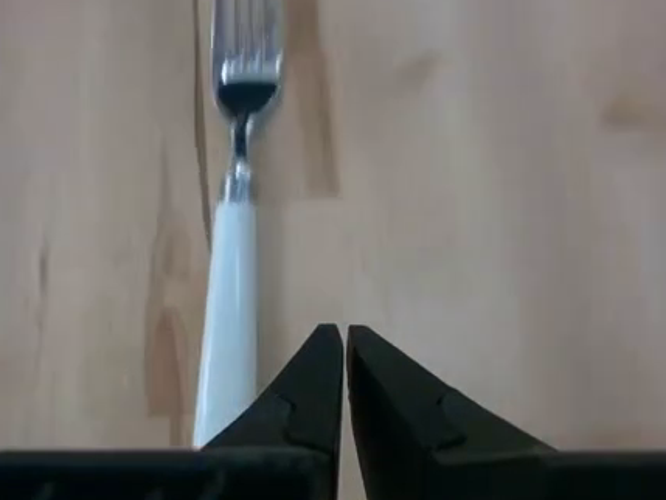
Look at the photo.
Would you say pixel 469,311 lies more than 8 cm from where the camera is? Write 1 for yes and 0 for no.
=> 1
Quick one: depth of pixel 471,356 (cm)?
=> 15.4 cm.
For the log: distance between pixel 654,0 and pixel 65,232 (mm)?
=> 218 mm.
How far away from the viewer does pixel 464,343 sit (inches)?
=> 6.1 in.
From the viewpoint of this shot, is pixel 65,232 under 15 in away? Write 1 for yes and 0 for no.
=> 1
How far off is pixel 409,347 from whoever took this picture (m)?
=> 0.154 m.
